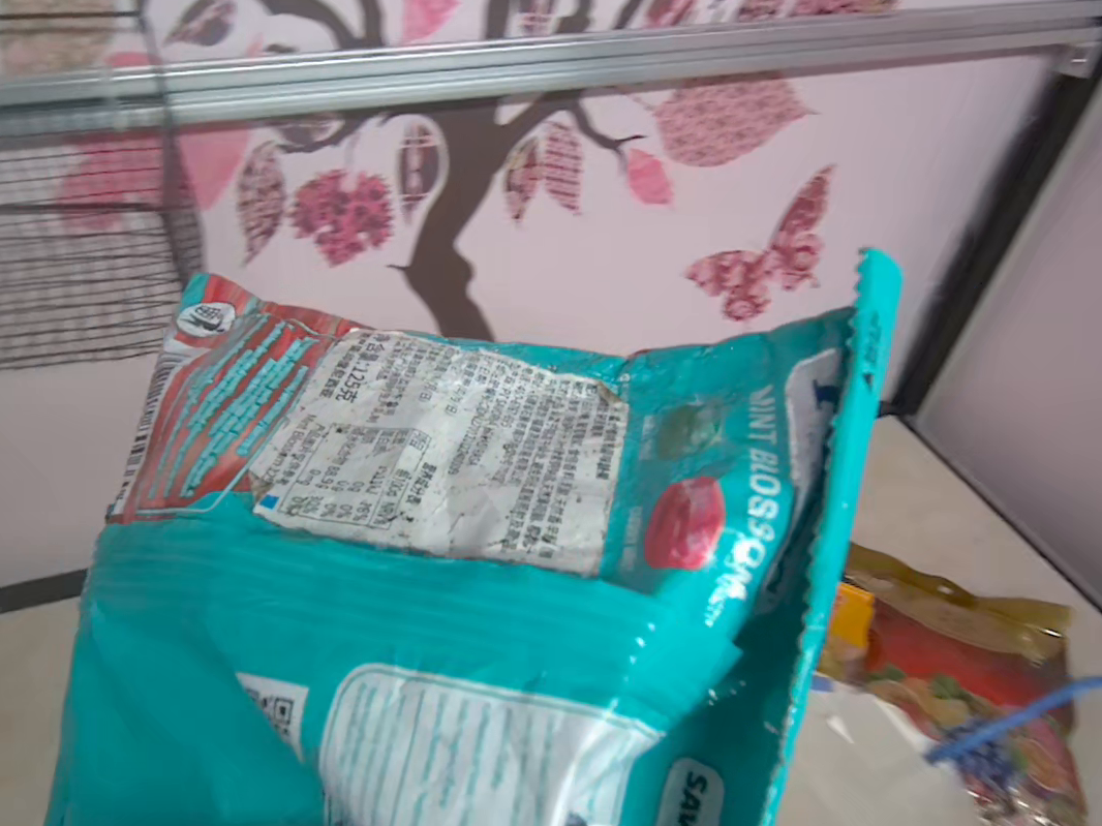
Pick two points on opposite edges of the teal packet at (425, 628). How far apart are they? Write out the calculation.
True size ~ 10.9 cm
Edges: (90, 573), (804, 692)
Apparent size = sqrt((804 - 90)**2 + (692 - 573)**2) = 724 px
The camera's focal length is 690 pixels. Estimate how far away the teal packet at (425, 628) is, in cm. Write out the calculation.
Depth = focal length * true size / apparent size = 690 * 10.9 / 724 = 10.4 cm
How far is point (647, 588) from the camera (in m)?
0.091
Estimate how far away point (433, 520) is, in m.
0.104
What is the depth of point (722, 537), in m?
0.093
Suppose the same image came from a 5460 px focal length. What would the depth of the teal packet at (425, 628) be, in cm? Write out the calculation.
Depth = focal length * true size / apparent size = 5460 * 10.9 / 724 = 82.2 cm
